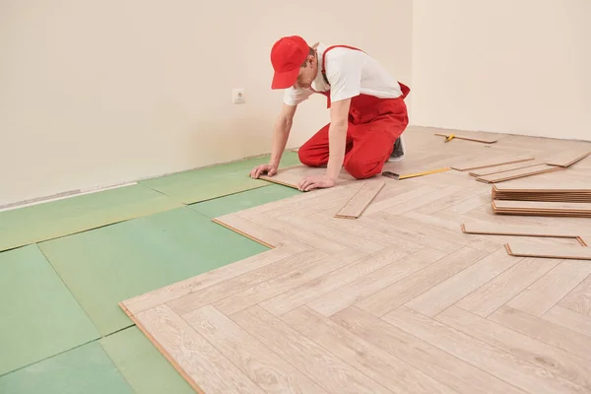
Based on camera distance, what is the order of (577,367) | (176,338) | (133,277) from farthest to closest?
(133,277) > (176,338) > (577,367)

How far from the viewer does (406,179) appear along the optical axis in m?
2.77

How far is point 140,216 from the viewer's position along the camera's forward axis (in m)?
2.39

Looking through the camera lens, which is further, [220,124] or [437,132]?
[437,132]

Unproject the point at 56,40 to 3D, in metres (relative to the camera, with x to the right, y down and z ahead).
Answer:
(-1.36, -0.89, 2.67)

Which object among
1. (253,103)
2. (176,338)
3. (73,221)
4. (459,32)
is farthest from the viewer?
(459,32)

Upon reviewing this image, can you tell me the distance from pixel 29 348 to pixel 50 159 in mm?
1743

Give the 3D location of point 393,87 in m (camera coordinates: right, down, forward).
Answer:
(0.62, -0.70, 2.97)

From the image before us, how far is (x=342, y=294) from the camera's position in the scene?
149 cm

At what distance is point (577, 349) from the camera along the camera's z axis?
1164 mm

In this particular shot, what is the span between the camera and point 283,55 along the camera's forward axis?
231cm

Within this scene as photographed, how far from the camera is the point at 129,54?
2.94m

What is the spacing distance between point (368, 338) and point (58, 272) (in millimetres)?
1230

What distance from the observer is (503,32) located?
3998 millimetres

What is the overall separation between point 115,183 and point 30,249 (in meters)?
1.06

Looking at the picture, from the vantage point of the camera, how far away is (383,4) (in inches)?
173

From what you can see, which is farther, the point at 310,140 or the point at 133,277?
the point at 310,140

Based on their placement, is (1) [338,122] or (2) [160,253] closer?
(2) [160,253]

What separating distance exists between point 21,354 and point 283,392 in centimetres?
75

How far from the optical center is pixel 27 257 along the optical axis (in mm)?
1935

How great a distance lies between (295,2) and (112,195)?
2088mm

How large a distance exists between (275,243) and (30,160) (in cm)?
170

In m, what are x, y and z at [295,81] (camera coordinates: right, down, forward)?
(0.00, -0.60, 2.40)
